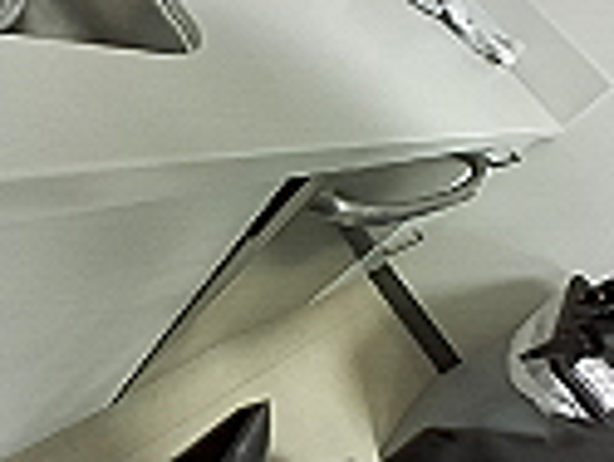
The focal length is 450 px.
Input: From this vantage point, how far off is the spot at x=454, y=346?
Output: Around 5.3 feet.
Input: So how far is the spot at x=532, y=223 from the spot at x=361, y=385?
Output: Around 2.5 feet.
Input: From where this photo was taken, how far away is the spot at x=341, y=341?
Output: Around 4.9 feet.
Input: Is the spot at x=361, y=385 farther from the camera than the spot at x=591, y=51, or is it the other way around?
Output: The spot at x=361, y=385.
